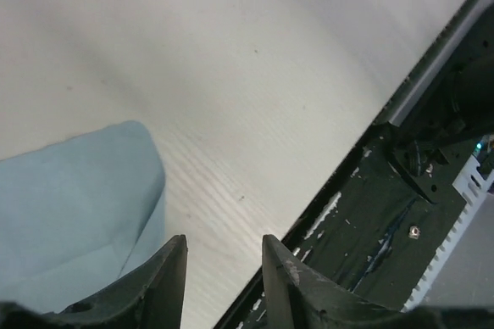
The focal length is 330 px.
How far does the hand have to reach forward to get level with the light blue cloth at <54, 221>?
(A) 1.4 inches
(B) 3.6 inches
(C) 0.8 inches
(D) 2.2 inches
(A) 1.4 inches
